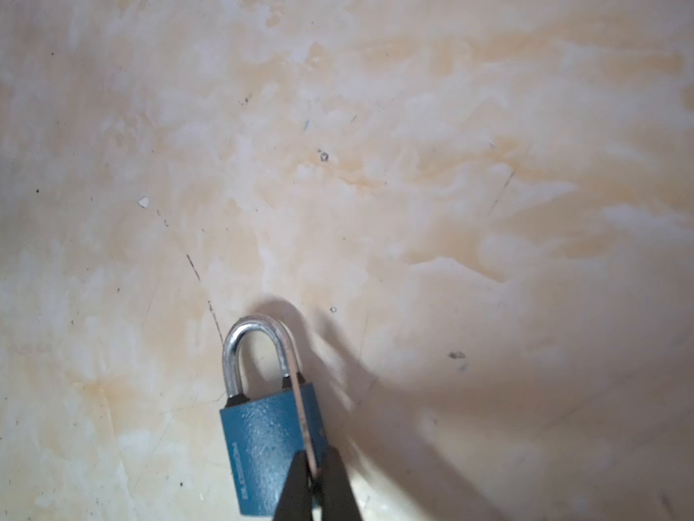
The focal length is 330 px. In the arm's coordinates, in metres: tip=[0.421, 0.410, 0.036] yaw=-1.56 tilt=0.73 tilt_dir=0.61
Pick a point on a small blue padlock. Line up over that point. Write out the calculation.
Small blue padlock: at (260, 422)
Spot straight below the gripper: (307, 473)
Offset right in the picture ≈ -0.020 m
Offset up in the picture ≈ 0.009 m
Picture right, in the arm's axes = (cos(yaw), sin(yaw)) = (cos(-1.56), sin(-1.56)) = (0.011, -1.000)
Picture up, in the arm's axes = (-sin(yaw), cos(yaw)) = (1.000, 0.011)
Move = offset right × picture right + offset up × picture up = -0.020 × (0.011, -1.000) + 0.009 × (1.000, 0.011) = (0.009, 0.020) m
Goal = tip + move = (0.421, 0.410) + (0.009, 0.020) = (0.430, 0.430) m
Length of the move = √(0.009² + 0.020²) = 0.022 m
Lined up already (within 0.02 m)? 0.022 ≥ 0.02, so no
